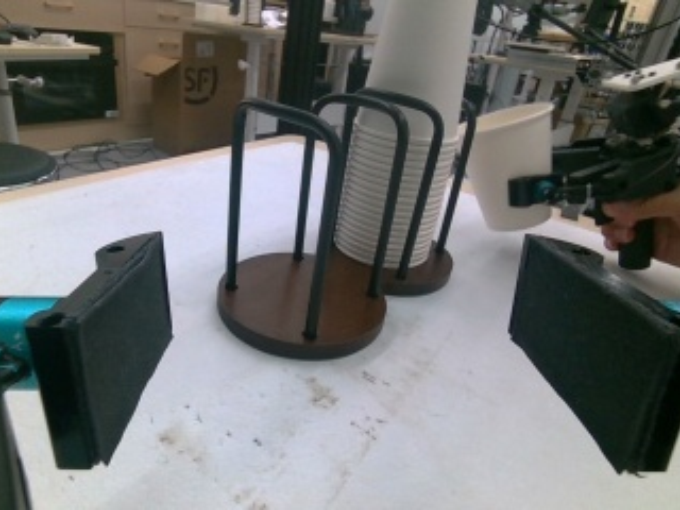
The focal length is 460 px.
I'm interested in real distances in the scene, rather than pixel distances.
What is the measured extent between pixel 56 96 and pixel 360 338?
274.4 cm

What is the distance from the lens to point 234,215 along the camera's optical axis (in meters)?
0.26

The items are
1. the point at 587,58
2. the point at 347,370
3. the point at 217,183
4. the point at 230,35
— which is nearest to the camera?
the point at 347,370

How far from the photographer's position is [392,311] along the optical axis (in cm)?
31.6

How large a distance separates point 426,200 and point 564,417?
14.7 centimetres

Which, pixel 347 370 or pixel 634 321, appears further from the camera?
pixel 347 370

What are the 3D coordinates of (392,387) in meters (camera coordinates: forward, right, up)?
(0.247, 0.027, -0.070)

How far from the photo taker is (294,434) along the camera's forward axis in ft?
0.68

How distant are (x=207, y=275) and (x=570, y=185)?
0.924 feet

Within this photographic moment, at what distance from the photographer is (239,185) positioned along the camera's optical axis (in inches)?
10.08

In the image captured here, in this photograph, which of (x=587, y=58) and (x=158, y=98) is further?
(x=158, y=98)

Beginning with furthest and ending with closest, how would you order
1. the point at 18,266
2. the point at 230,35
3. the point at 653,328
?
the point at 230,35 > the point at 18,266 > the point at 653,328

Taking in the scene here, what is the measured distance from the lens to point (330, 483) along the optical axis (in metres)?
0.19

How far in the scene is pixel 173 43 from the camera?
2.79 m

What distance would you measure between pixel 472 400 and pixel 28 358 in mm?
225

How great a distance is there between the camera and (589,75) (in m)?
1.61

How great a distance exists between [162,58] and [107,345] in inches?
115.84

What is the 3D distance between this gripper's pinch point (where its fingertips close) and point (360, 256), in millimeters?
230

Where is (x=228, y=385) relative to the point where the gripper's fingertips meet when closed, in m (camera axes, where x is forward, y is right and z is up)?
(0.115, -0.056, -0.059)

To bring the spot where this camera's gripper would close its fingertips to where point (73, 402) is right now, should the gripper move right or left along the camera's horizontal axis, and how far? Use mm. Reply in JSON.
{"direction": "left", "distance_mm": 38}

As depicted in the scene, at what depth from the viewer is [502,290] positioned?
0.37 metres

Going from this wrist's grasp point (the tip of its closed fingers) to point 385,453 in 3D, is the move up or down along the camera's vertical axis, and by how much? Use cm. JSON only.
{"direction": "down", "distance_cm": 8.1}

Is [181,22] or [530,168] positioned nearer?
[530,168]

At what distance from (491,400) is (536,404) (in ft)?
0.08

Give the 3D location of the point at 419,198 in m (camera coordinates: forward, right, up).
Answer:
(0.308, 0.051, 0.037)

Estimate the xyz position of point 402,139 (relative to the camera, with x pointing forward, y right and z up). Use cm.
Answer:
(26.4, 3.5, 6.5)

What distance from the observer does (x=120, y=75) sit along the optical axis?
2591mm
